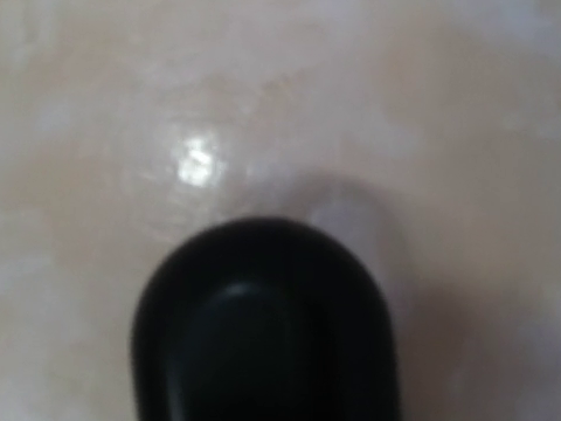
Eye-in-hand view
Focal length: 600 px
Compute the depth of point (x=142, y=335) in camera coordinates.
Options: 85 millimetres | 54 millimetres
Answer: 85 millimetres
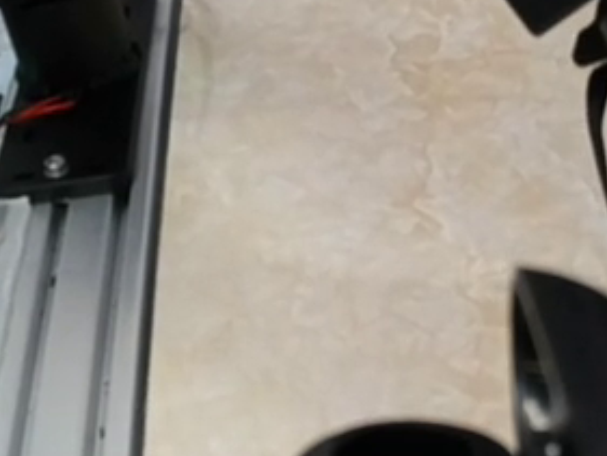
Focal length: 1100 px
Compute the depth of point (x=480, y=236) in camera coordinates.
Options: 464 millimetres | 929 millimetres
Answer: 464 millimetres
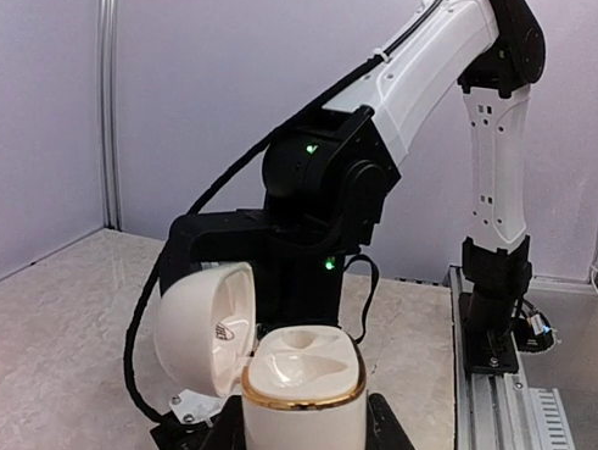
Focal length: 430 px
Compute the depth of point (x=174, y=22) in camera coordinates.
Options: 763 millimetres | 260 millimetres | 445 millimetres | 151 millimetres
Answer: 763 millimetres
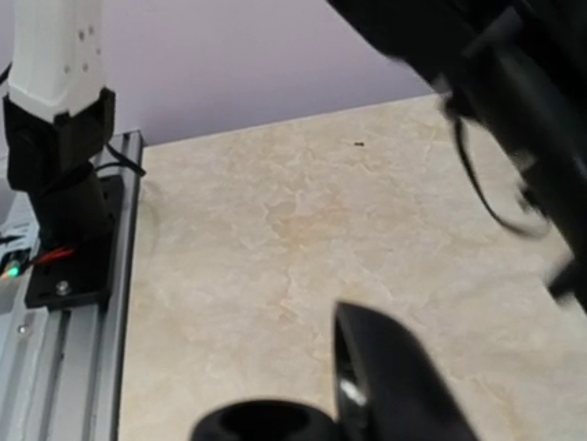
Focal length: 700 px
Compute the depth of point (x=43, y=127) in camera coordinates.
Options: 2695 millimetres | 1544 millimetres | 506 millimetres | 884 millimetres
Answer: 506 millimetres
